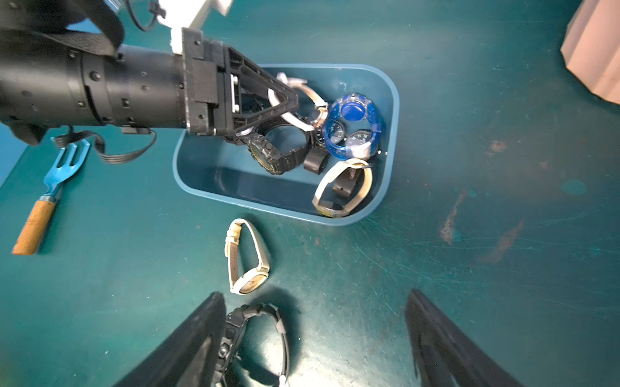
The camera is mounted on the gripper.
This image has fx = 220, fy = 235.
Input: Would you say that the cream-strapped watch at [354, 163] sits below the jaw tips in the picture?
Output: No
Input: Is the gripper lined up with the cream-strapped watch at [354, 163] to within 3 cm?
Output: No
